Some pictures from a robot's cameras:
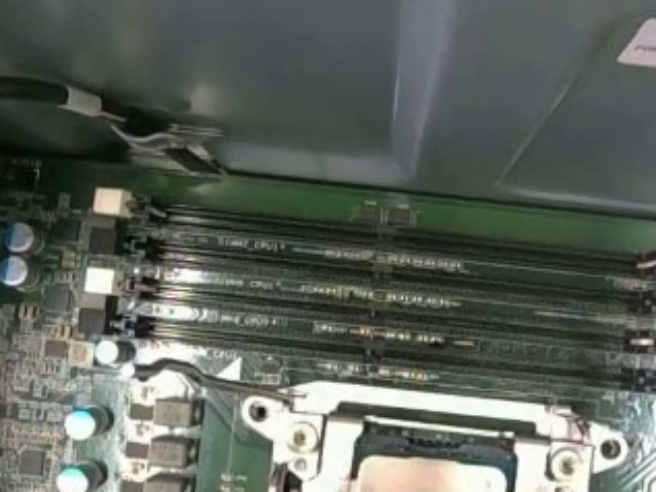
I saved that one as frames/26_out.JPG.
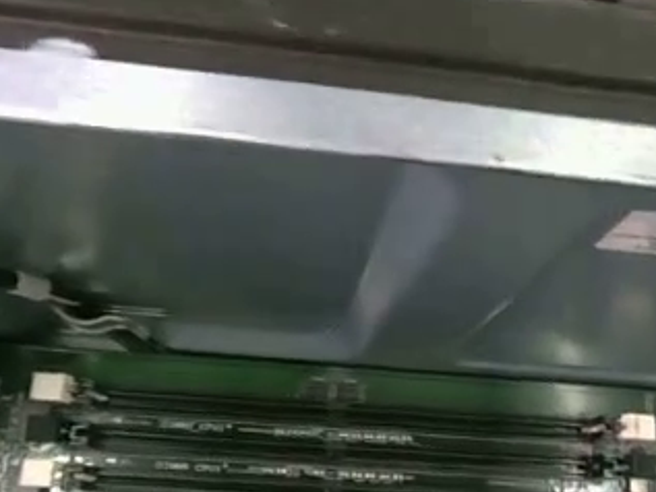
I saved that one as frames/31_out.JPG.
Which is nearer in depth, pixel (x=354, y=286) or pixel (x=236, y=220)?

pixel (x=236, y=220)

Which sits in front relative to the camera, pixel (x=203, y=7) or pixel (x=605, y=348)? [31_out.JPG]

pixel (x=203, y=7)

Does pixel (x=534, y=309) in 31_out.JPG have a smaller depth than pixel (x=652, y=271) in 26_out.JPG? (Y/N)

Y

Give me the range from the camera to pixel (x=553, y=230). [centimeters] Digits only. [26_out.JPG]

21.9

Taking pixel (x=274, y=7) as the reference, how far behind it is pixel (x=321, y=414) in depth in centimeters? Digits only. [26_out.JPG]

8.7

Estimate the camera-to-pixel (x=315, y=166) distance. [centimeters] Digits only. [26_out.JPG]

22.3

